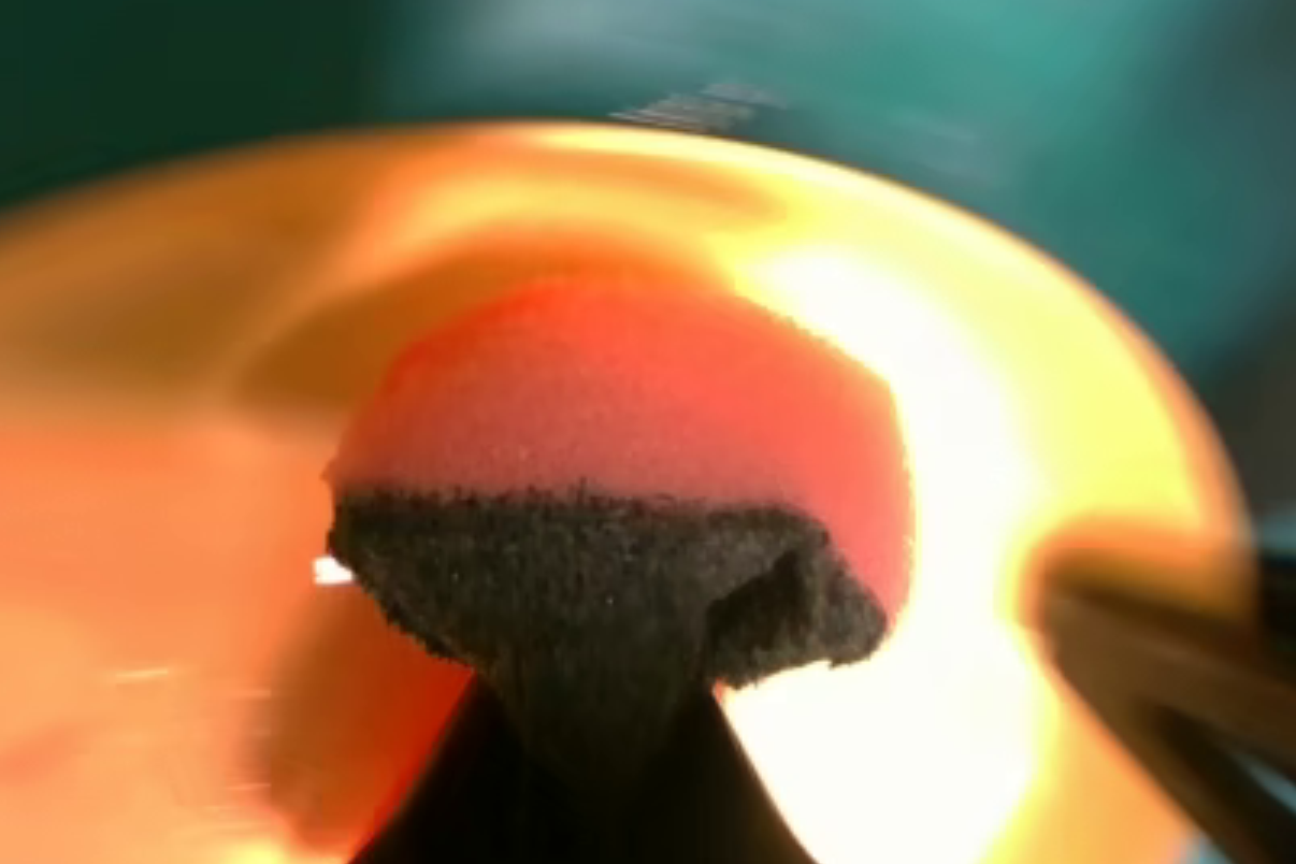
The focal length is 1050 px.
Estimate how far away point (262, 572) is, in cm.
10.5
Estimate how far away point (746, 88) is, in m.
0.10
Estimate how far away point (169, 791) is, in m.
0.11
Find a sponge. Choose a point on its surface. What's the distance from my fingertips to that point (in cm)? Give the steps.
Where the fingertips would meet: at (572, 677), depth ≈ 9.5 cm
Sponge: at (620, 475), depth ≈ 7.5 cm
Ahead = object depth − fingertip depth = 7.5 − 9.5 = -2.0 cm
Right of the fingertips ≈ 0.4 cm
Down from the fingertips ≈ -2.2 cm
Distance = √(ahead² + right² + down²) = √((-2.0)² + 0.4² + (-2.2)²) = 3.0 cm
